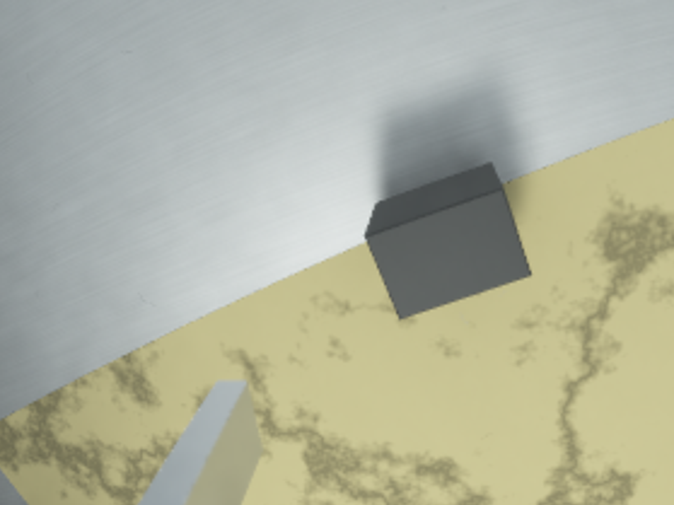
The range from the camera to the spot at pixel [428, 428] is 0.28 m.
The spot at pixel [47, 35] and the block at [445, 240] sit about 0.18 m from each other.
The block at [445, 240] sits 0.20 m from the camera.
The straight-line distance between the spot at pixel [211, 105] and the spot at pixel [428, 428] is 0.16 m.
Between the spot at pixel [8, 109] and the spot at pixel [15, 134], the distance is 0.01 m.
